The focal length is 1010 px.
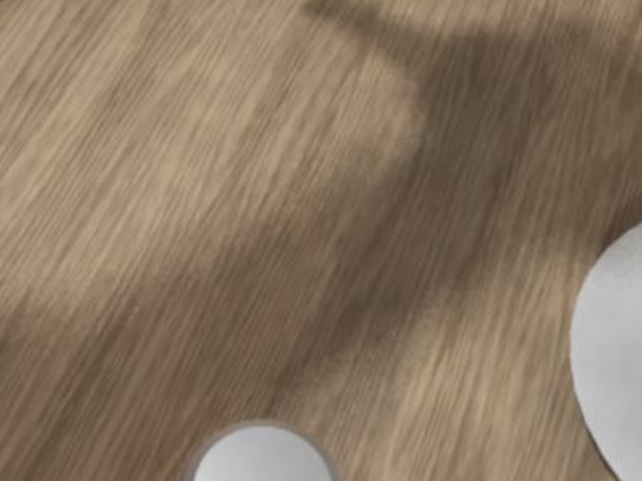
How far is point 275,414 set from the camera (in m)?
0.476

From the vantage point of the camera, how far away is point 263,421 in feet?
1.104

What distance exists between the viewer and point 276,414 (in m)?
0.476

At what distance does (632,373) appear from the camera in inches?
19.55

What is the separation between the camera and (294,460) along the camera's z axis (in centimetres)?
32.8
